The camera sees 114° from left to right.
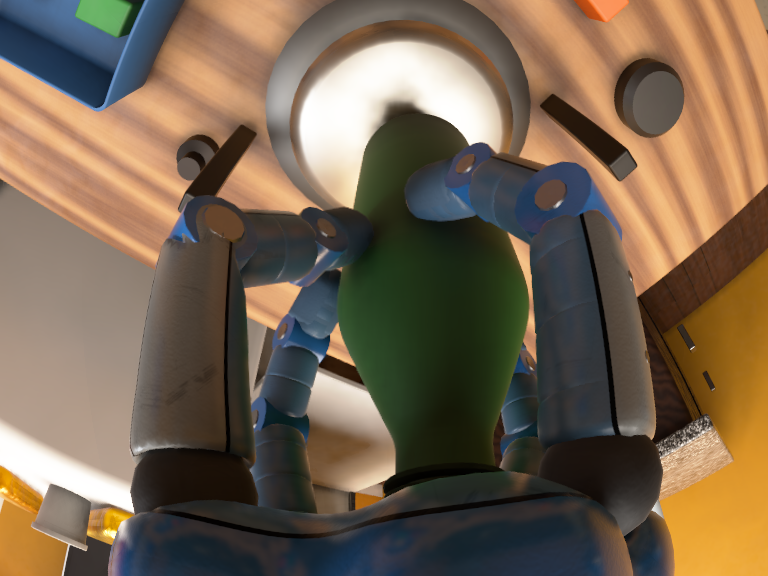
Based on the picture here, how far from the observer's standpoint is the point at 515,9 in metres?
0.208

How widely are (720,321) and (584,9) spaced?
2243mm

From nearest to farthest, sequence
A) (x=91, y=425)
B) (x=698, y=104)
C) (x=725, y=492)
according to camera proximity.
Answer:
1. (x=698, y=104)
2. (x=91, y=425)
3. (x=725, y=492)

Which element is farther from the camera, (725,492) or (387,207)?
(725,492)

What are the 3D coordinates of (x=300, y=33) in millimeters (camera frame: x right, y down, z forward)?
(-53, -162, 204)

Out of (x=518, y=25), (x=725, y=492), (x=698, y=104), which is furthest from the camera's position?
(x=725, y=492)

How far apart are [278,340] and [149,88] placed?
0.811ft

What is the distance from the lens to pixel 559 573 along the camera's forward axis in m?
0.022

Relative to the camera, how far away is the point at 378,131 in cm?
20.5

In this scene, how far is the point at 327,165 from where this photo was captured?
23.0 centimetres

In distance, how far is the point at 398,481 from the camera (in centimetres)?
8.2

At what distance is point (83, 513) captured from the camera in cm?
37.2

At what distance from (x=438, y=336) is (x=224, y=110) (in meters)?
0.256

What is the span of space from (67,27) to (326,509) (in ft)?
4.464

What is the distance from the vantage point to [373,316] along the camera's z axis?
4.24 inches

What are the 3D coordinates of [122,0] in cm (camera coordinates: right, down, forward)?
(-17.4, -19.1, 16.2)

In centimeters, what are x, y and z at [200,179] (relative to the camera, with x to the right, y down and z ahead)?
(-10.5, -6.2, 19.7)

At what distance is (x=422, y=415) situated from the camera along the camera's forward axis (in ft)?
0.297

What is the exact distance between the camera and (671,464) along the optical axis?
84.0cm

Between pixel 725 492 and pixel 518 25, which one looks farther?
pixel 725 492

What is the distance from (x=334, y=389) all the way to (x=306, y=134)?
0.618 meters

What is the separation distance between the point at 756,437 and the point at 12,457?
98.76 inches

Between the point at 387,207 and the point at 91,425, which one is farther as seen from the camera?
the point at 91,425
